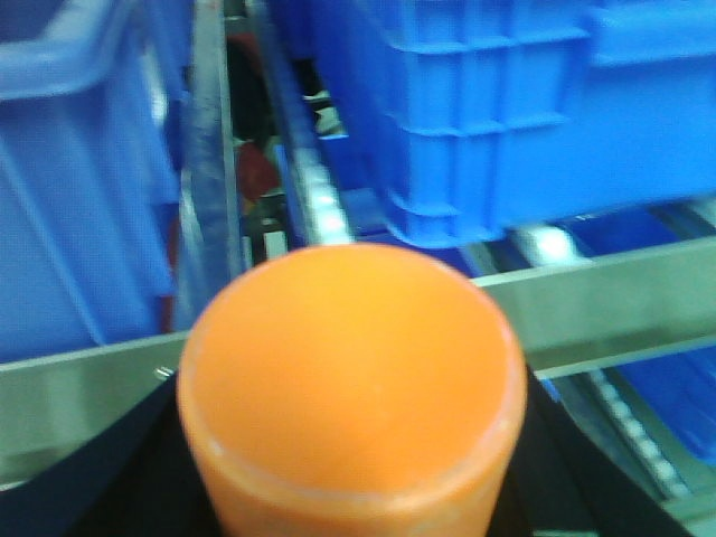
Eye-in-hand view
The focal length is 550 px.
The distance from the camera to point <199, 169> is 407 mm.
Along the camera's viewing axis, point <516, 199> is 364 mm out.
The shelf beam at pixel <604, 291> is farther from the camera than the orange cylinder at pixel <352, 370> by 260 mm.
